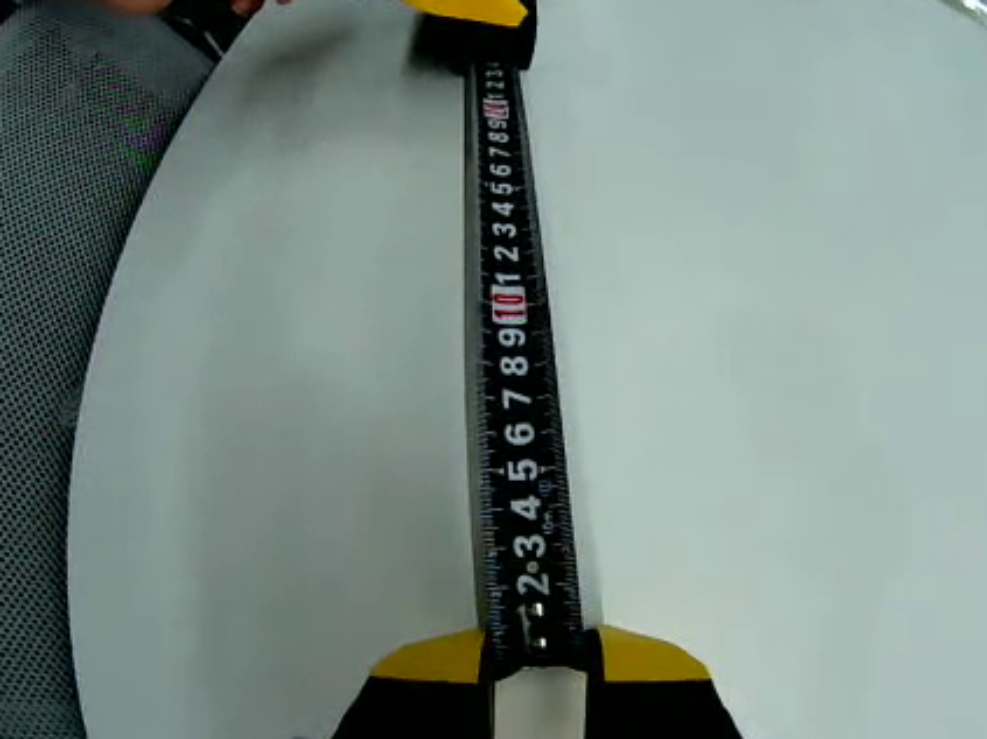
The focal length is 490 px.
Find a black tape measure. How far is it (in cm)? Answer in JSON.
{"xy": [533, 618], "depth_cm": 10.2}
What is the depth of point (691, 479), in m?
0.135
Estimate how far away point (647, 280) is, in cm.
15.6
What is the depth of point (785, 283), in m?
0.156
